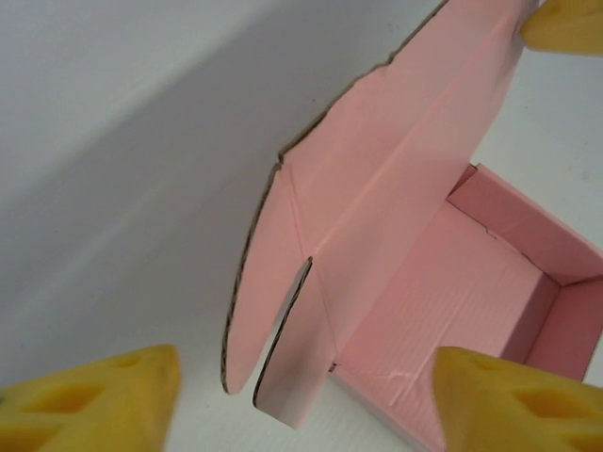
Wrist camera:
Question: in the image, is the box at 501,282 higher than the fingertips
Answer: yes

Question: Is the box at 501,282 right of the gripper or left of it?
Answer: right

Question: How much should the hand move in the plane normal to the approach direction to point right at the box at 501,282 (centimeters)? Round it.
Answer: 13 centimeters to the right, 6 centimeters down

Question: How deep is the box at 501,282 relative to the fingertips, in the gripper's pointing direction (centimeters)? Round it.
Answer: 13 centimeters

